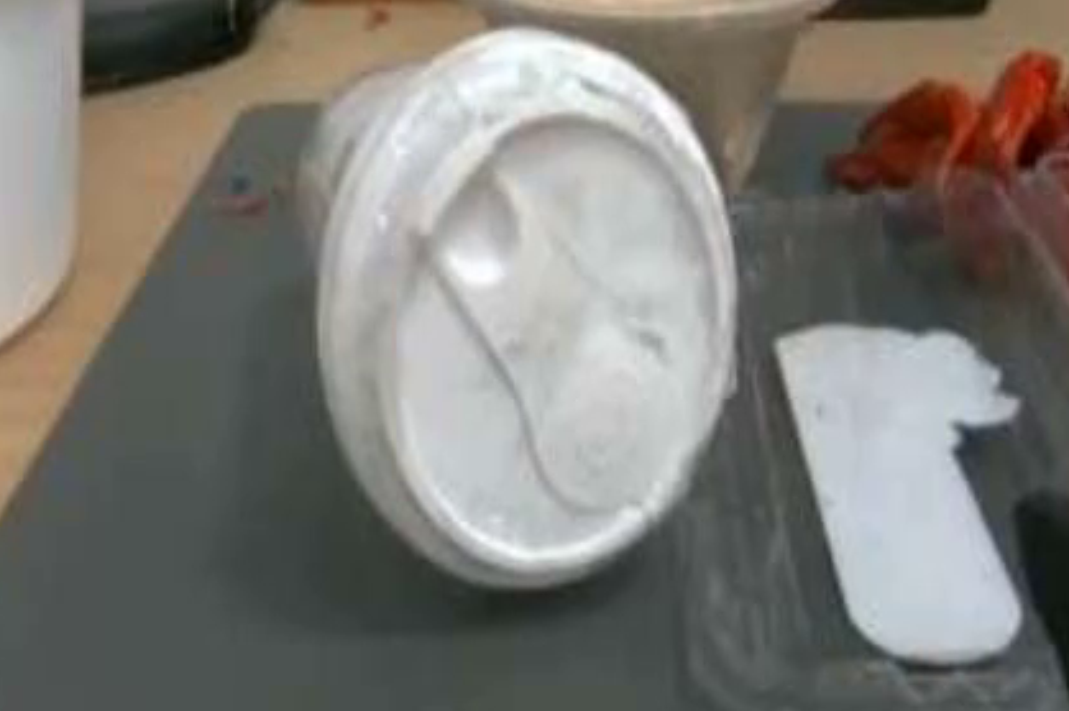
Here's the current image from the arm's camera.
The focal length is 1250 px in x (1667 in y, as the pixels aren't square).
the lidded cup distance from lens (inches) = 9.5
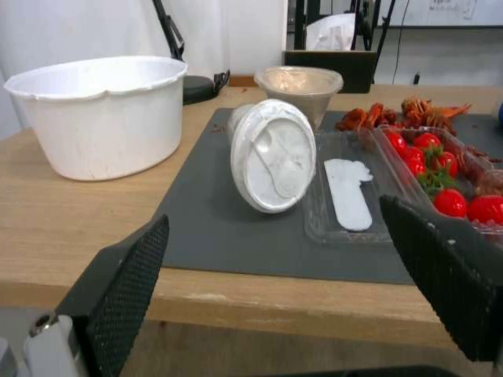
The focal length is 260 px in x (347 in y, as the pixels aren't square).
the lidded cup distance from lens (inches) = 9.6
